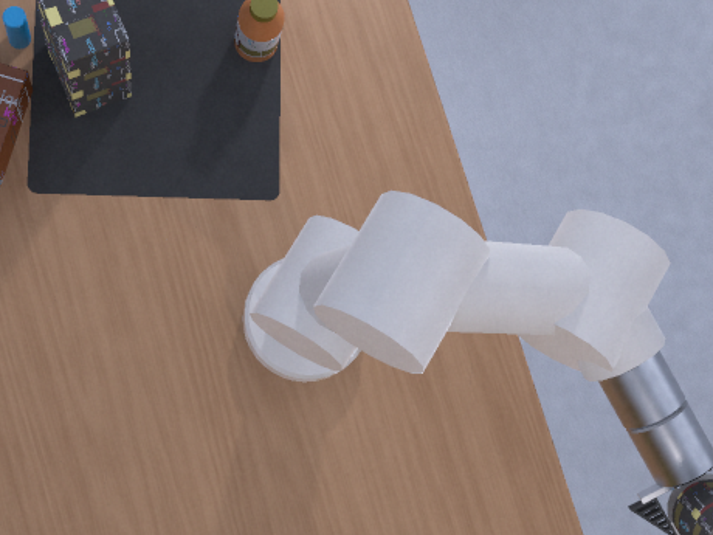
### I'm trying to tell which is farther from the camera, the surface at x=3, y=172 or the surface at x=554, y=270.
the surface at x=3, y=172

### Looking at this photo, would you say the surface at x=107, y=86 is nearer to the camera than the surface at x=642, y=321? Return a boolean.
false

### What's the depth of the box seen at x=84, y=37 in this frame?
approx. 1.23 m

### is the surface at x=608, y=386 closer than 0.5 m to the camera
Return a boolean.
false

